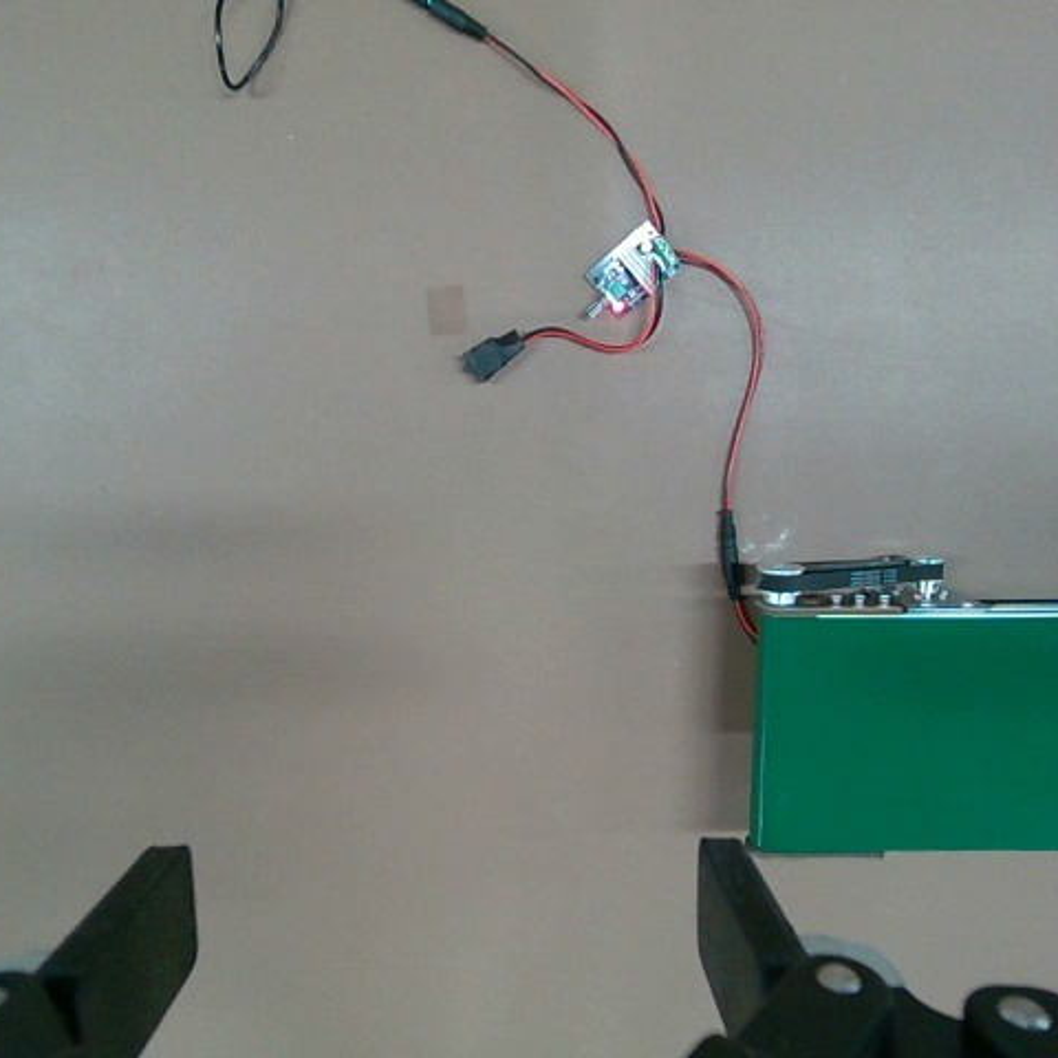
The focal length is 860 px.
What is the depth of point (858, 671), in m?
0.502
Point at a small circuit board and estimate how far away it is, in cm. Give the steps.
Location: (642, 263)
Opposite edges: (586, 311), (667, 240)
Apparent size = √((667 - 586)² + (311 - 240)²) = 108 px
Real size ≈ 6.5 cm
Depth = focal length × real size / apparent size = 860 × 6.5 / 108 = 51.8 cm
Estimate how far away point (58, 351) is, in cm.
54.3
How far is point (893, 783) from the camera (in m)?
0.511
